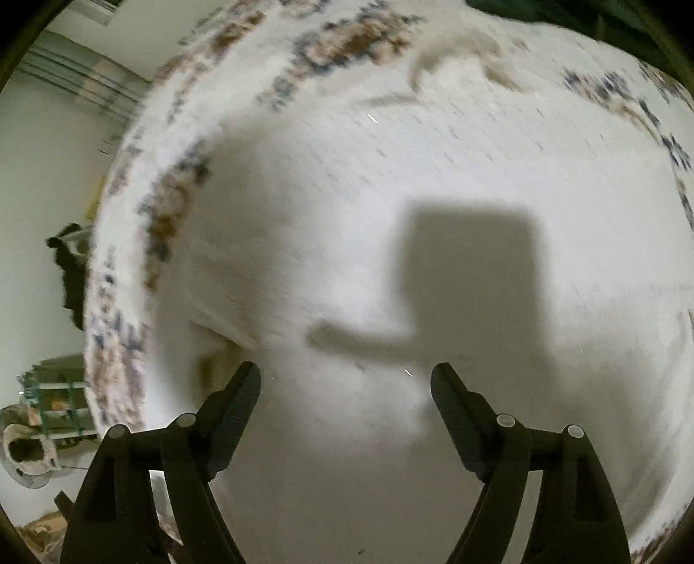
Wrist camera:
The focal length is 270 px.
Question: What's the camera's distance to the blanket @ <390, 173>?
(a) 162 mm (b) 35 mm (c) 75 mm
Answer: (a)

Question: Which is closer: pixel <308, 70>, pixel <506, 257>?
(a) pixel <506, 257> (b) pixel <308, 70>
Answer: (a)

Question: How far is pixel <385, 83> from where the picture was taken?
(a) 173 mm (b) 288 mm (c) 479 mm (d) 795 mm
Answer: (a)

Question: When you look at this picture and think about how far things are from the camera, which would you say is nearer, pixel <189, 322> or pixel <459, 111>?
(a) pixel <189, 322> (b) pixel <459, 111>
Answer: (b)

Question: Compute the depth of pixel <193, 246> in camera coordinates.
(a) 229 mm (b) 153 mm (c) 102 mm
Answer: (a)

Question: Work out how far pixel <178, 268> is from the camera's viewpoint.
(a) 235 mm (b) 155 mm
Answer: (a)

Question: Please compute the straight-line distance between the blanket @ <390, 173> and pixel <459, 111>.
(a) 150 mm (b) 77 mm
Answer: (b)

